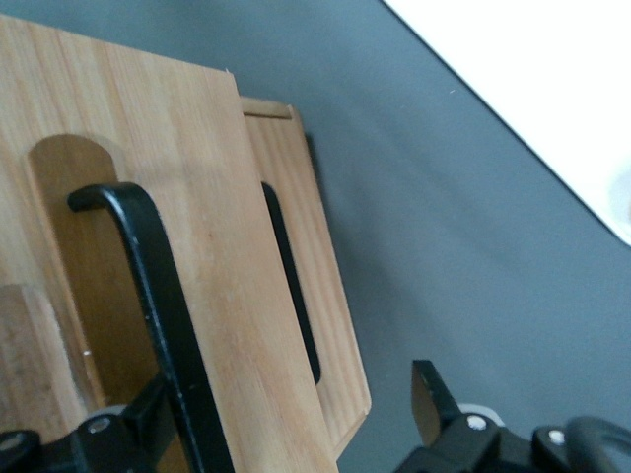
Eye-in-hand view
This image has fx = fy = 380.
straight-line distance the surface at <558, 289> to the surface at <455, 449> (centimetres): 27.9
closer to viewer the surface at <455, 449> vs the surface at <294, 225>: surface at <455, 449>
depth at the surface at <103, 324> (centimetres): 14.4
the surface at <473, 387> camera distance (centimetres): 36.3
